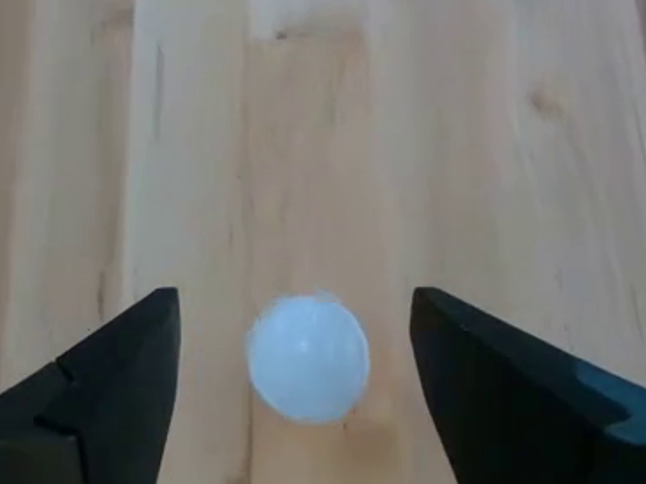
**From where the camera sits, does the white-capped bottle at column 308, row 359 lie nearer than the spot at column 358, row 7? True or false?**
true

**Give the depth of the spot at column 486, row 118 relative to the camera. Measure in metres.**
Roughly 0.19 m.

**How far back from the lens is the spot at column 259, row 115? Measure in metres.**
Maybe 0.20 m.

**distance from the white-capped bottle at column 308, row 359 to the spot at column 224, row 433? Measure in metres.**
roughly 0.07 m

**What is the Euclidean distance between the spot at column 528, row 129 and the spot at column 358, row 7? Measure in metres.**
Roughly 0.07 m.

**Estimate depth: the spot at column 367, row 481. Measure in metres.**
That's 0.17 m.

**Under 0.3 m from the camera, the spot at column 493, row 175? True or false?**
true

